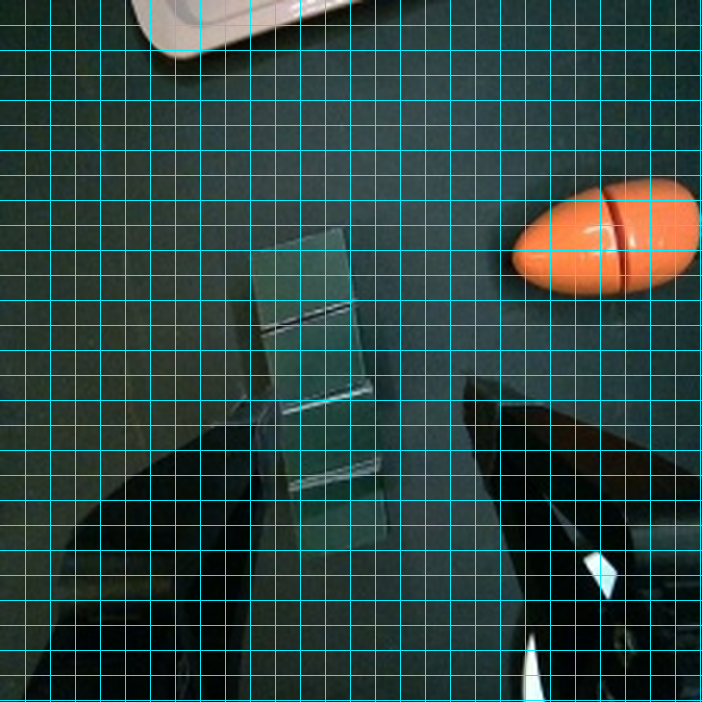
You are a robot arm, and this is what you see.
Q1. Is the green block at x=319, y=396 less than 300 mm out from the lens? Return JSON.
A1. {"answer": true}

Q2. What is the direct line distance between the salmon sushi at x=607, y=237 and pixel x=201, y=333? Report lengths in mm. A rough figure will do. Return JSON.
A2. {"answer_mm": 174}

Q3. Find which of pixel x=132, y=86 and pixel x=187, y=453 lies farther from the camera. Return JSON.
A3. {"answer": "pixel x=132, y=86"}

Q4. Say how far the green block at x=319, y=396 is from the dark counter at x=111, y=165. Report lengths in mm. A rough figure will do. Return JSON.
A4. {"answer_mm": 122}

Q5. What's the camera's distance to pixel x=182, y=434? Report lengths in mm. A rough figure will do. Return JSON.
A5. {"answer_mm": 190}

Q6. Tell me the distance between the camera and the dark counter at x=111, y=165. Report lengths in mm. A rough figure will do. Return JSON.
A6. {"answer_mm": 187}

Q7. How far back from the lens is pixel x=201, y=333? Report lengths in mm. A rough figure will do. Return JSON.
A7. {"answer_mm": 191}

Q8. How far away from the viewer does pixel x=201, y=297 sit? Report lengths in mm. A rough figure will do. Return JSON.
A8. {"answer_mm": 190}

